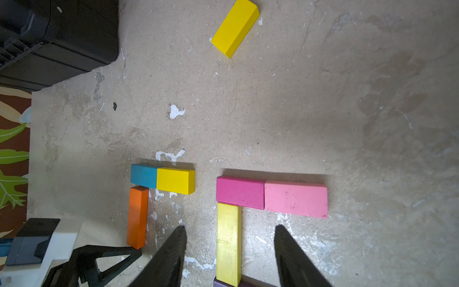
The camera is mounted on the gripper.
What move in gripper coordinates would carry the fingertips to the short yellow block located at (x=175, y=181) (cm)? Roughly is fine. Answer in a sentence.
Measured from the fingertips in gripper coordinates, the short yellow block located at (x=175, y=181) lies 8 cm to the left, 6 cm down and 12 cm forward.

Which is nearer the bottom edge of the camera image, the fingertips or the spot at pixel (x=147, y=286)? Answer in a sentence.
The spot at pixel (x=147, y=286) is closer to the bottom edge than the fingertips.

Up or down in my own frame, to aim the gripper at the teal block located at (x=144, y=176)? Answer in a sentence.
In the end effector's frame, the vertical direction toward the teal block located at (x=144, y=176) is down.

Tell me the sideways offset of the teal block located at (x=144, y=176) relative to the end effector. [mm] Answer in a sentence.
The side offset from the fingertips to the teal block located at (x=144, y=176) works out to 136 mm to the left.

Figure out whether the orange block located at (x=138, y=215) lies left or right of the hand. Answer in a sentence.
For alignment with the orange block located at (x=138, y=215), the direction of travel is left.

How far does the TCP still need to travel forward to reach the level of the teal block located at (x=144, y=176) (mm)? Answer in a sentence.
Along the gripper's pointing direction, the teal block located at (x=144, y=176) lies ahead of the fingertips by 144 mm.

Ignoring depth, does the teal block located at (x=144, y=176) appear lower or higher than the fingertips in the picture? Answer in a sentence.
In the picture, the teal block located at (x=144, y=176) appears higher than the fingertips.

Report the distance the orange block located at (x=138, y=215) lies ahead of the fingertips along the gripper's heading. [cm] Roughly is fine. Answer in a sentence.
Looking down the gripper's axis, the fingertips are behind the orange block located at (x=138, y=215) by 12 cm.

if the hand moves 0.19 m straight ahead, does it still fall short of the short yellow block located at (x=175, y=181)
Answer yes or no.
no

